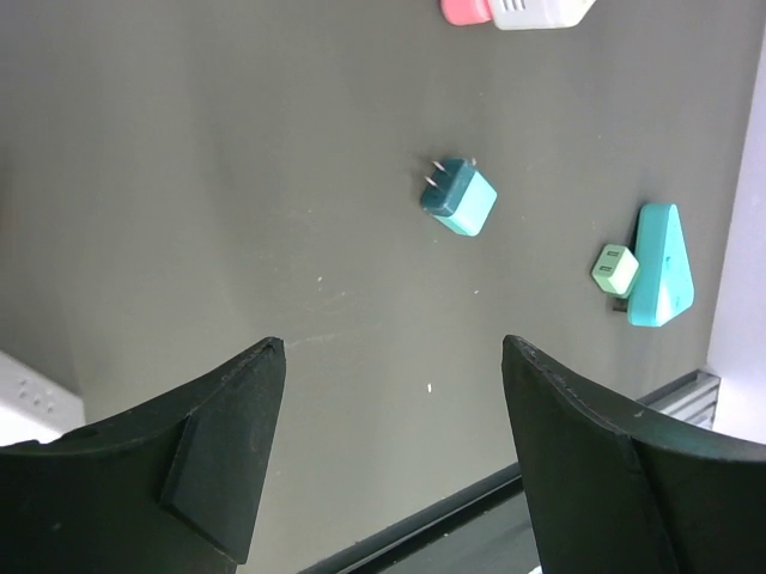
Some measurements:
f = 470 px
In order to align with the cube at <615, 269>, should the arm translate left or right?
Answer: Right, as far as I can tell.
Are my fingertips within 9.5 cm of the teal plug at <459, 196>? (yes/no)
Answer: No
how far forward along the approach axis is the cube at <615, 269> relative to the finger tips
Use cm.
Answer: Something like 23.9 cm.
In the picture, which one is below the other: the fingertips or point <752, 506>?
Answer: Point <752, 506> appears below the fingertips in the picture.
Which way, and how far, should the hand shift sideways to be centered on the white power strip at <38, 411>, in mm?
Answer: 149 mm left or so.
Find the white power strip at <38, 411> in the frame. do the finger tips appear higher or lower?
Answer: The finger tips are higher in the frame.
